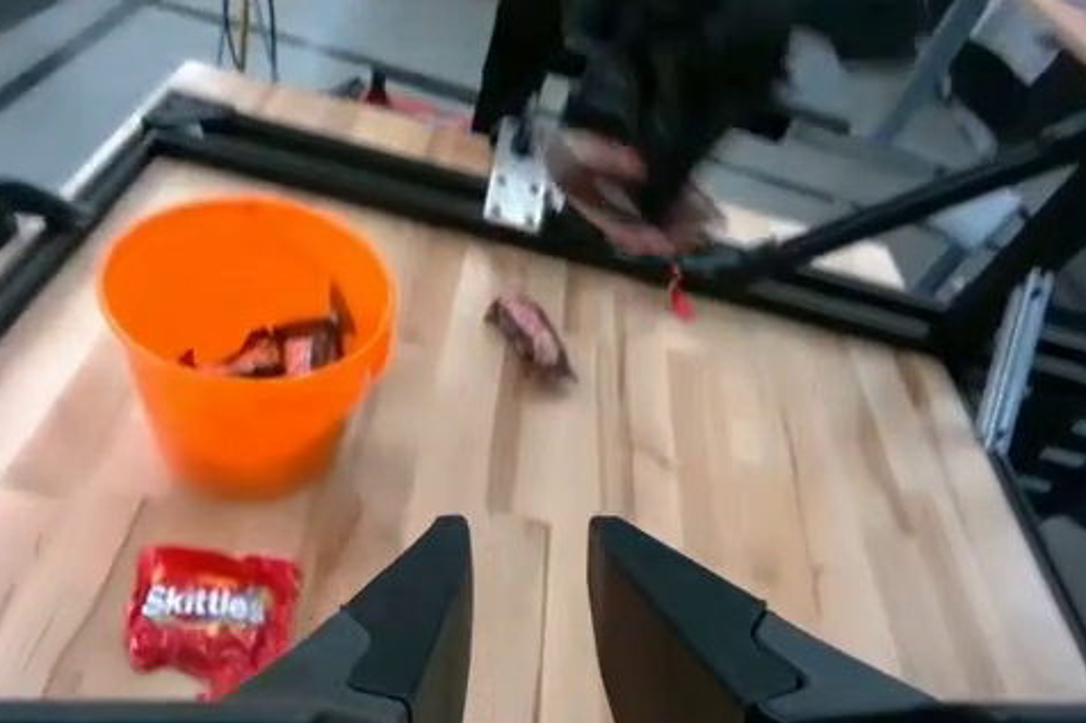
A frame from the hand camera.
What would you say the width of the orange bucket at (x=227, y=265) is (cm)? Leave out the unit.
Answer:
14.1
Find the distance between the red candy packet at (x=213, y=605) and the camera. (in cm) Leave out the unit.
Answer:
36.3
If I'm looking through this camera, how far away is the orange bucket at (x=227, y=265) (cm)? Leave out the unit.
Answer:
43.7
